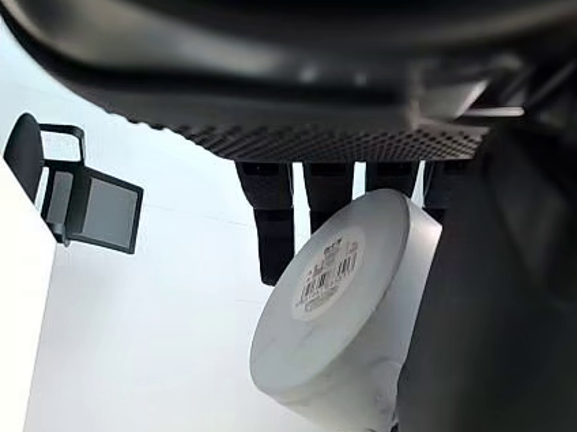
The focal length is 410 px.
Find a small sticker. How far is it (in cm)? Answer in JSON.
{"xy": [330, 273], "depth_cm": 10.8}
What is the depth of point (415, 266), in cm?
8.6
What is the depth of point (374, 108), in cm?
5.5
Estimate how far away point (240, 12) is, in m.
0.04
